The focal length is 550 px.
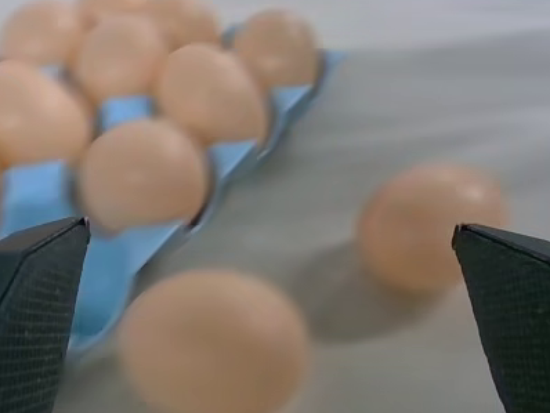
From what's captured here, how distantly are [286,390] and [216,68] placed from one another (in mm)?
123

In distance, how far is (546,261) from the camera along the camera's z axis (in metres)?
0.080

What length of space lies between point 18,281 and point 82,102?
144 mm

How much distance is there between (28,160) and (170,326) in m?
0.080

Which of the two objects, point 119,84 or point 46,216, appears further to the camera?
point 119,84

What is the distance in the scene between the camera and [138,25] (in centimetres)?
22.2

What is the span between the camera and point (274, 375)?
13.0 cm

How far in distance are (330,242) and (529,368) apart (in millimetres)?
114

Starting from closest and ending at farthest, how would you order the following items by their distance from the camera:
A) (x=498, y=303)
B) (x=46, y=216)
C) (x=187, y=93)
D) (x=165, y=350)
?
(x=498, y=303) < (x=165, y=350) < (x=46, y=216) < (x=187, y=93)

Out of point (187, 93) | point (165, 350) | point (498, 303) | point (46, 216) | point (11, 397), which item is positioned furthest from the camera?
point (187, 93)

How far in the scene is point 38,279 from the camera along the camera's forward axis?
0.075 meters

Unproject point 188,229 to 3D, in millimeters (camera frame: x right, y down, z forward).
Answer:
(-27, 7, 169)

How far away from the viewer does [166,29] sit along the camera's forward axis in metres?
0.232

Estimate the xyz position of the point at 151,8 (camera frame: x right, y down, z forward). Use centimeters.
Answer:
(-5.5, -8.8, 23.7)

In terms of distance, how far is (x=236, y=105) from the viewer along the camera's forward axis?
19.7 cm

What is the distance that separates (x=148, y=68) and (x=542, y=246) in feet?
0.548

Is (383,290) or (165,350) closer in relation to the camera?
(165,350)

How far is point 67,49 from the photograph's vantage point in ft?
0.721

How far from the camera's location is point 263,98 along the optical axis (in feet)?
0.669

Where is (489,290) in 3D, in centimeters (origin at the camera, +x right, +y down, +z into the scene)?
(3.6, 1.4, 9.4)

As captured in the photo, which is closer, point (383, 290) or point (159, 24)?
point (383, 290)

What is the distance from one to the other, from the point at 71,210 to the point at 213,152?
51 mm

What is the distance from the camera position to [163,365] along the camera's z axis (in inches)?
5.10
